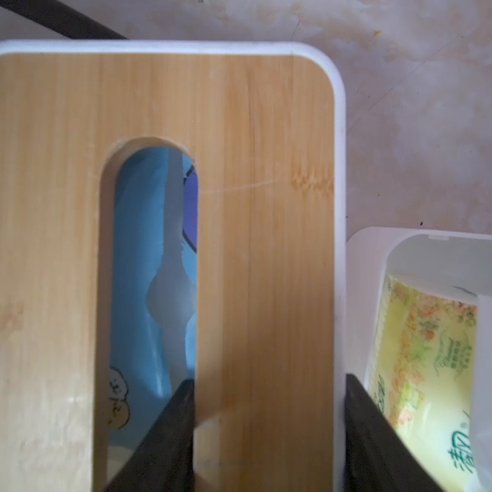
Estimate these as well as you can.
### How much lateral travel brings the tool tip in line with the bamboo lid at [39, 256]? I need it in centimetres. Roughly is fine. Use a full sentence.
With respect to the gripper tips, the lateral displacement of the bamboo lid at [39, 256] is 7 centimeters to the left.

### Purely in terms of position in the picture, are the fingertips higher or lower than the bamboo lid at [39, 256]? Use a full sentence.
In the picture, the fingertips appear lower than the bamboo lid at [39, 256].

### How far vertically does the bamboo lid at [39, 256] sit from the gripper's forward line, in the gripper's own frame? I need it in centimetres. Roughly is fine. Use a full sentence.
Viewed through the wrist-mounted camera, the bamboo lid at [39, 256] is displaced vertically from the gripper's boresight by 5 centimeters up.

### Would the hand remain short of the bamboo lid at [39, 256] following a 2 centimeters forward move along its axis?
no

